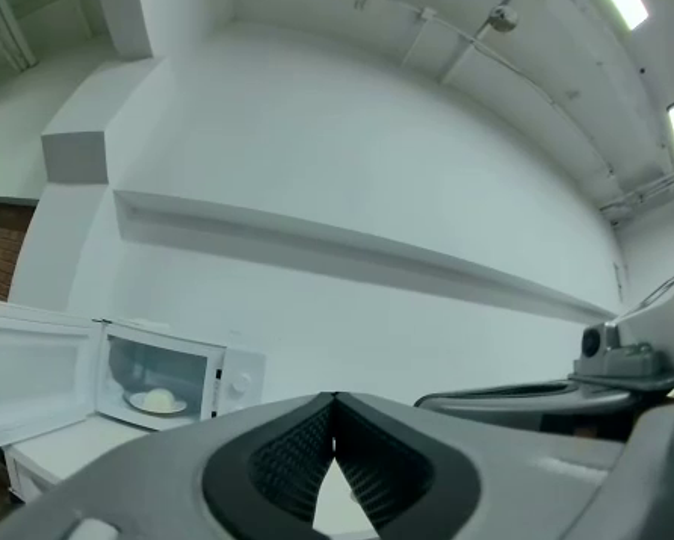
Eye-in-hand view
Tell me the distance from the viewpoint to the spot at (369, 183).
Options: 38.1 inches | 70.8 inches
38.1 inches
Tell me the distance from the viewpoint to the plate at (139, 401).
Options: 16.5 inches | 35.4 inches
16.5 inches
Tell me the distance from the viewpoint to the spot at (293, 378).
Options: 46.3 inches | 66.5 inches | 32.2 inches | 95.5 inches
32.2 inches
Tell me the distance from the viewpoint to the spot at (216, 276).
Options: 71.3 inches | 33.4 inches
33.4 inches
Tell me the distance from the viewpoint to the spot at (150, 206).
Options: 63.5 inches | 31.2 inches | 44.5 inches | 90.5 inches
31.2 inches
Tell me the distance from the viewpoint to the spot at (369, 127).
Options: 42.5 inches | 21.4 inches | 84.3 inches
42.5 inches
